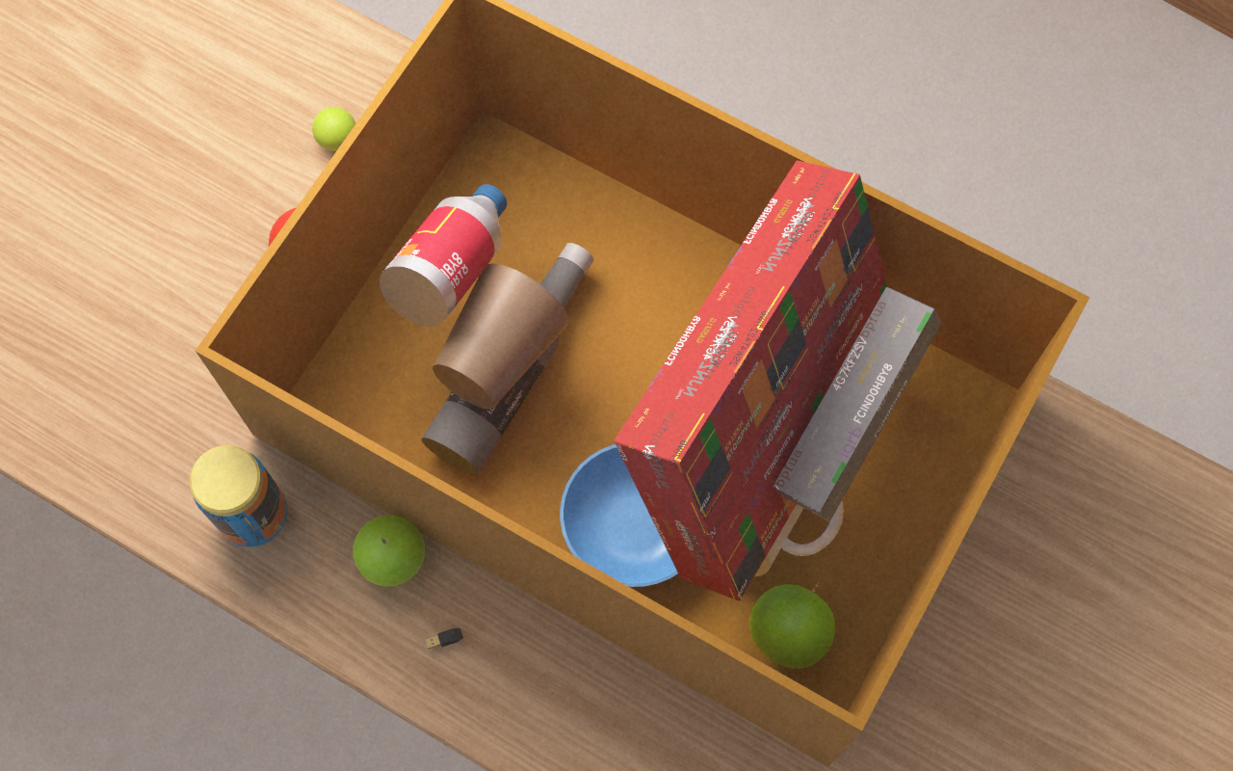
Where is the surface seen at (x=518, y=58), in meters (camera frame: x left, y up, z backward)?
(0.088, 0.295, -1.510)

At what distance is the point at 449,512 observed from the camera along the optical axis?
135.7cm

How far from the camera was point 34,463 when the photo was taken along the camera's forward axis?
1.539m

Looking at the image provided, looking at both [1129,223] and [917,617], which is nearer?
[917,617]

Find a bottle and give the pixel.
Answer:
(444, 256)

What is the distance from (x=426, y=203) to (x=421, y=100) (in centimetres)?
15.0

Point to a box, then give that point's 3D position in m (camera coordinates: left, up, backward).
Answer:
[858,404], at (-0.194, -0.015, -1.339)

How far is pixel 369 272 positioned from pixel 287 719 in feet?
2.710

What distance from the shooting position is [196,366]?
5.150 ft

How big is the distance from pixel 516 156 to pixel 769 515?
0.483 m

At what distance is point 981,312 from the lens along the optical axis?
1459 millimetres

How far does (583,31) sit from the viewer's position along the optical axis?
252.4cm

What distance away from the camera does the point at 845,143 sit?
8.063 feet

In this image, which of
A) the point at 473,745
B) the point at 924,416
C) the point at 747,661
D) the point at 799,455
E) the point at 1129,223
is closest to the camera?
the point at 747,661

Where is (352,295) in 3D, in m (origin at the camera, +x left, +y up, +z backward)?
(0.250, 0.085, -1.578)

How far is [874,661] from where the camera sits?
57.86 inches

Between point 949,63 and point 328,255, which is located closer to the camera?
point 328,255

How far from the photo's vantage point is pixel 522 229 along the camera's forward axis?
161.1 cm

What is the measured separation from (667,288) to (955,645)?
423 mm
